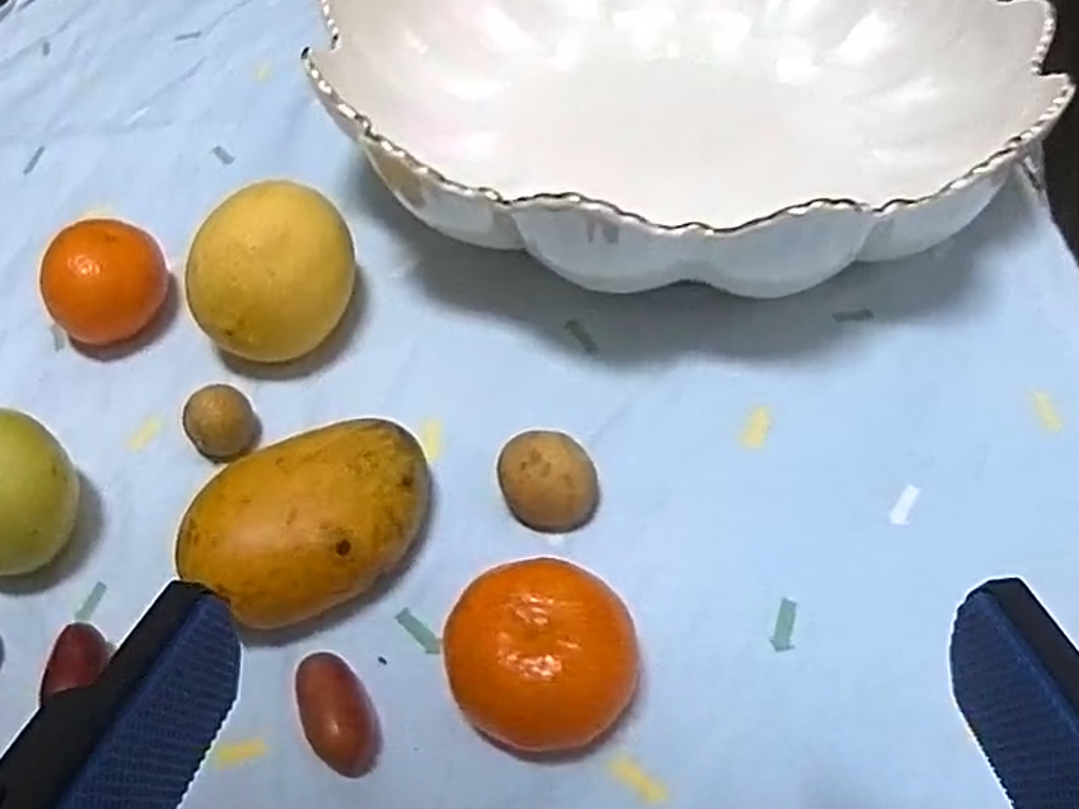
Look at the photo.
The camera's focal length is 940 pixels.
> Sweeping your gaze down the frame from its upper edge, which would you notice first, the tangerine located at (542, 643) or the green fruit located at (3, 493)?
the green fruit
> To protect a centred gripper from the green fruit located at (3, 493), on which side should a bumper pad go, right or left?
left
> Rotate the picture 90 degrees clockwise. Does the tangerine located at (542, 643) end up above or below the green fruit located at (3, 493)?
below
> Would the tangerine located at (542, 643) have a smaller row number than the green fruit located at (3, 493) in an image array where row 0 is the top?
no
